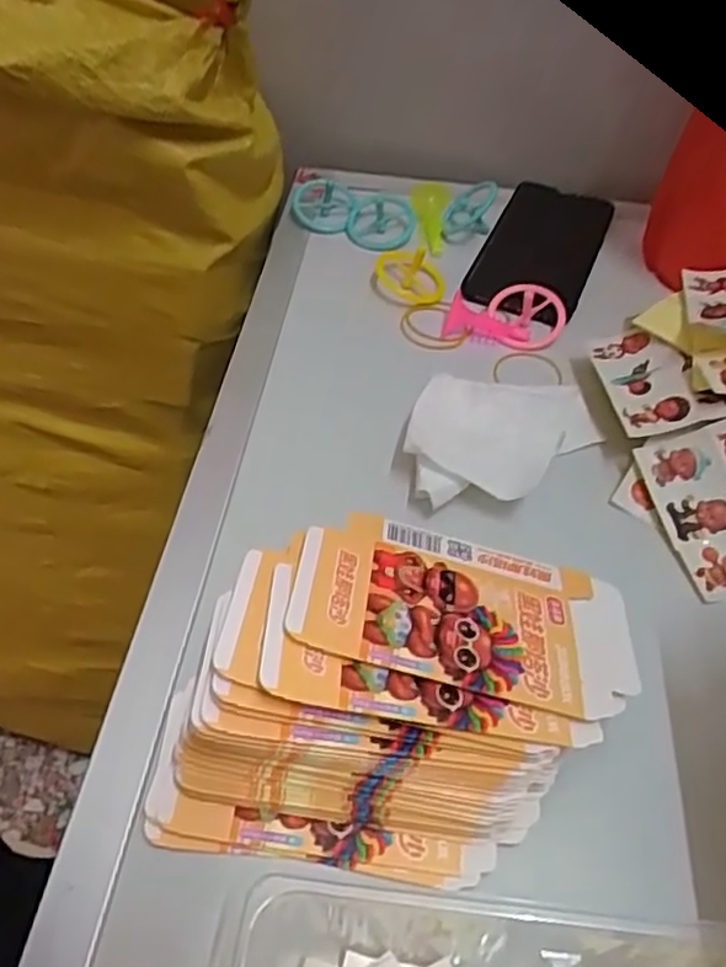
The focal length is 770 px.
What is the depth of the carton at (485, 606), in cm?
32.0
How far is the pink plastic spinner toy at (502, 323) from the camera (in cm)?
49.9
